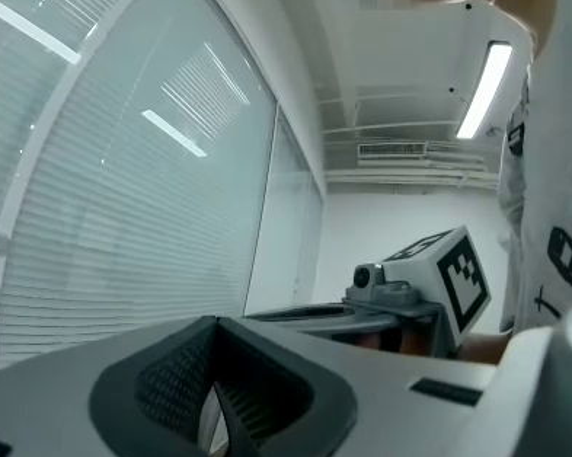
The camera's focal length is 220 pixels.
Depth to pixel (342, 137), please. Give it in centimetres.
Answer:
330.8 cm
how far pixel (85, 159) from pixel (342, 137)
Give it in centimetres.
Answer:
347.8 cm
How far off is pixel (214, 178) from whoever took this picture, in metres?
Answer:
0.807 m
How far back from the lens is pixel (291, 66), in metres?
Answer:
1.641 m
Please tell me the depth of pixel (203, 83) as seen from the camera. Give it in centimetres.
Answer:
69.0 cm
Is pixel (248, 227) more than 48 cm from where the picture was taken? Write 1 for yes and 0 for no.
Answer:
1
